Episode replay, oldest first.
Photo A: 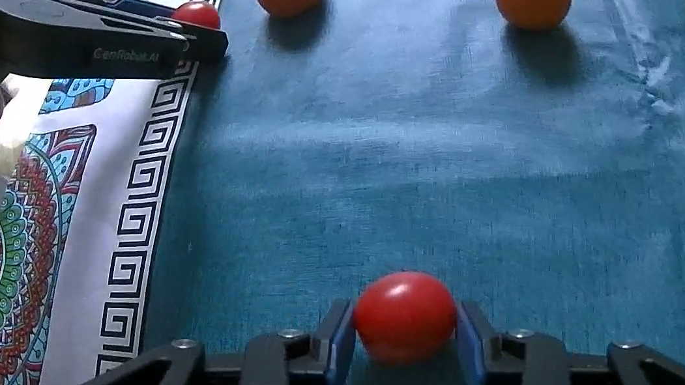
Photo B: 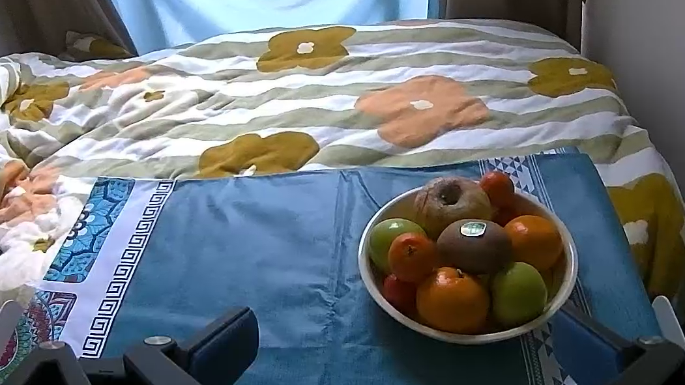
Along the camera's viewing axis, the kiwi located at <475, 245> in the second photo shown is 39.1 centimetres out.
